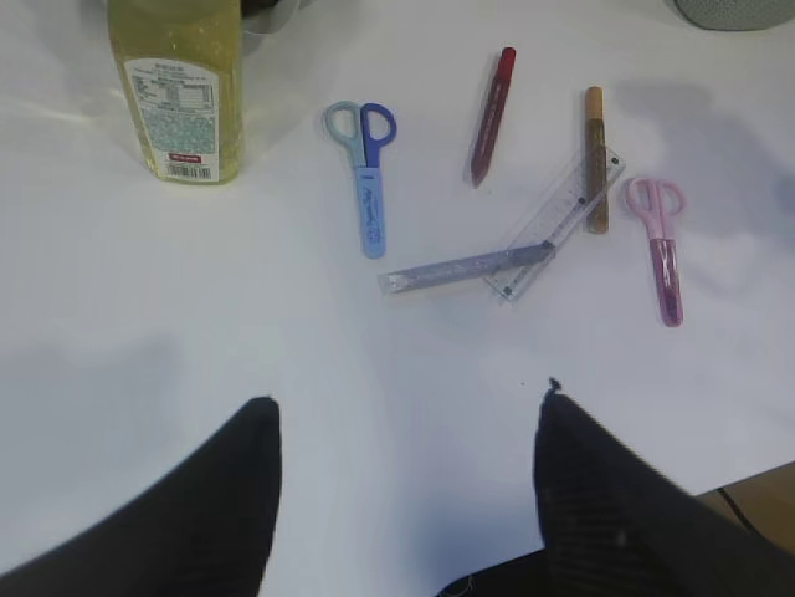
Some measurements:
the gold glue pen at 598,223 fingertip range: 15.0 in
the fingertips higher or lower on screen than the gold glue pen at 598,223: lower
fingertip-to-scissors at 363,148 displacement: 1.2 in to the left, then 0.0 in up, then 13.7 in forward
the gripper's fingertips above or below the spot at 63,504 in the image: above
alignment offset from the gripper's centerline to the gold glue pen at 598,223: 5.8 in to the right, then 2.2 in down
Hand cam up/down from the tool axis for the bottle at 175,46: up
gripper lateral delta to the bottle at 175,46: 4.3 in to the left
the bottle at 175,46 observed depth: 11.4 in
